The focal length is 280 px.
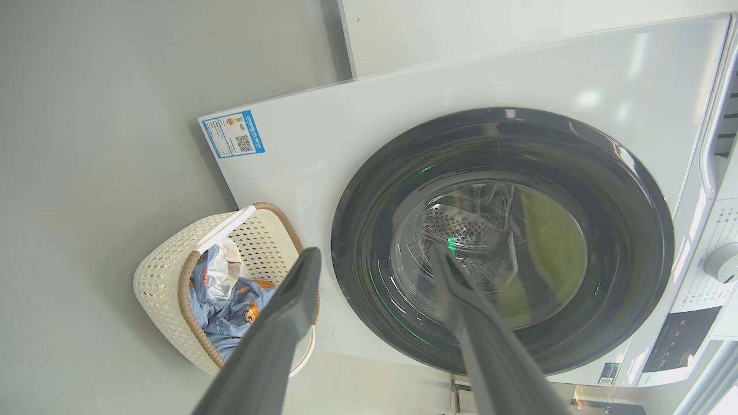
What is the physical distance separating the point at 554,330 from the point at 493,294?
0.357ft

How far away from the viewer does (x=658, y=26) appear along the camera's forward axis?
26.7 cm

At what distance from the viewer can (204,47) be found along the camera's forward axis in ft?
1.707

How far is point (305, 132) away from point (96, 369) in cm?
42.0

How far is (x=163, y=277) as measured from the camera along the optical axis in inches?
13.61

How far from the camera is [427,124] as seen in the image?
0.357 meters

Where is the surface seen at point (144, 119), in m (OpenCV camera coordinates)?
(-0.340, -0.149, 0.415)

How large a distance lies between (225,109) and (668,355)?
0.932 metres

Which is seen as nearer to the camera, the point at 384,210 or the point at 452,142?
the point at 452,142

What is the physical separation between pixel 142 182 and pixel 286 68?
0.507 metres

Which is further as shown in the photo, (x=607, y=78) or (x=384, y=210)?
(x=384, y=210)

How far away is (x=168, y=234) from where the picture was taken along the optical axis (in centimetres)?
44.3

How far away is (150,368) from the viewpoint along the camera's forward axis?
404mm

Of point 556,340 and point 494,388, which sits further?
point 556,340

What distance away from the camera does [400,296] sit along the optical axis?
1.704ft

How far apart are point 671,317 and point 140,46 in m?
0.922

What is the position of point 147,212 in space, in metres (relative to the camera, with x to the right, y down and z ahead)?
(-0.333, -0.009, 0.415)

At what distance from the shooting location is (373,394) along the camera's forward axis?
1.284 metres

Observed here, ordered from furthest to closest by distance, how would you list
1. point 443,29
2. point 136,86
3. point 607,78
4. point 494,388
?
1. point 443,29
2. point 136,86
3. point 607,78
4. point 494,388

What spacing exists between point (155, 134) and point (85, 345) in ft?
1.007

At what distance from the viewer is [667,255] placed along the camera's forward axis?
0.341 meters

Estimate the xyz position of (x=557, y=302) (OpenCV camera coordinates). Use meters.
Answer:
(0.308, 0.139, 0.457)

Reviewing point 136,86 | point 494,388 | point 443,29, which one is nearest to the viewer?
point 494,388
